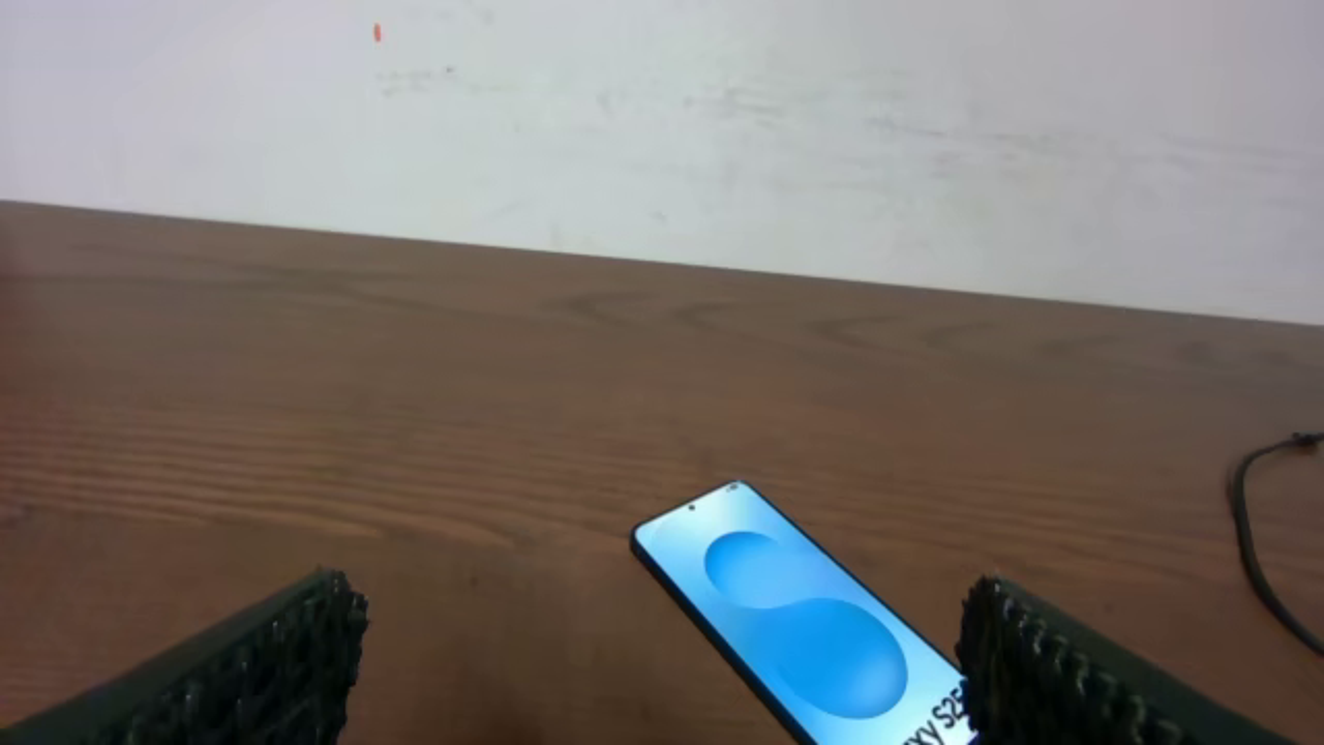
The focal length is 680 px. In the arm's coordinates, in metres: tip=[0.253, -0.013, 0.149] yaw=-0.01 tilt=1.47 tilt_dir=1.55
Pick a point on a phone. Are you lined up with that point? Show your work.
Phone: at (857, 683)
Where the gripper would land, going straight down: below the picture
Gap right in the picture ≈ 0.093 m
Gap up in the picture ≈ 0.097 m
Picture right, in the arm's axes = (cos(yaw), sin(yaw)) = (cos(-0.01), sin(-0.01)) = (1.000, -0.010)
Picture up, in the arm's axes = (-sin(yaw), cos(yaw)) = (0.010, 1.000)
Move = gap right × picture right + gap up × picture up = 0.093 × (1.000, -0.010) + 0.097 × (0.010, 1.000) = (0.094, 0.096) m
Goal = tip + move = (0.253, -0.013) + (0.094, 0.096) = (0.347, 0.083) m
Distance to move = √(0.094² + 0.096²) = 0.134 m
Lined up (within 0.02 m)? 0.134 ≥ 0.02, so no
